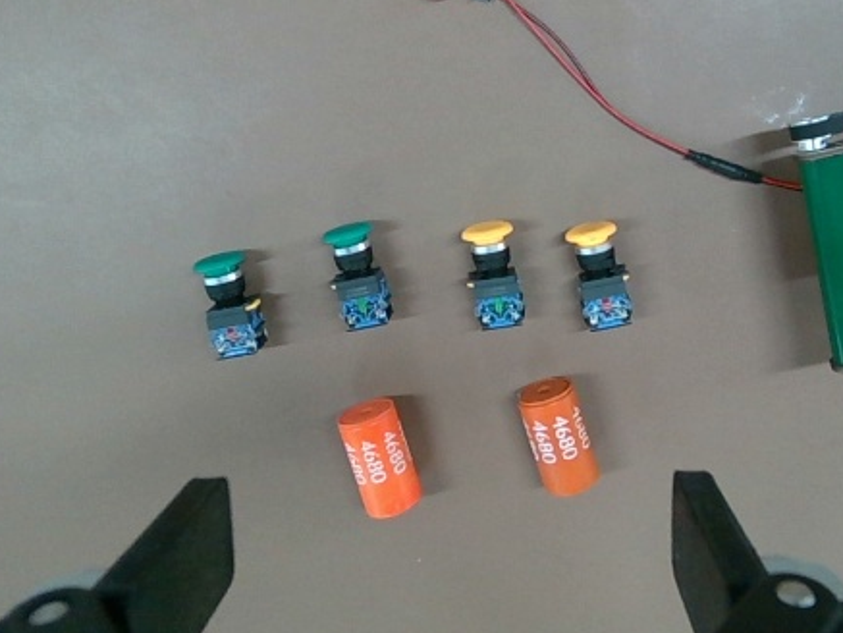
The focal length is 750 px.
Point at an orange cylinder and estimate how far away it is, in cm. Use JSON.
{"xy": [371, 431], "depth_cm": 56.6}
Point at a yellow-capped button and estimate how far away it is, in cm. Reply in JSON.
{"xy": [483, 234], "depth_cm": 55.4}
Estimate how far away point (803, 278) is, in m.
0.582
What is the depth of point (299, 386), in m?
0.607
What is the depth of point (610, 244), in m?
0.561
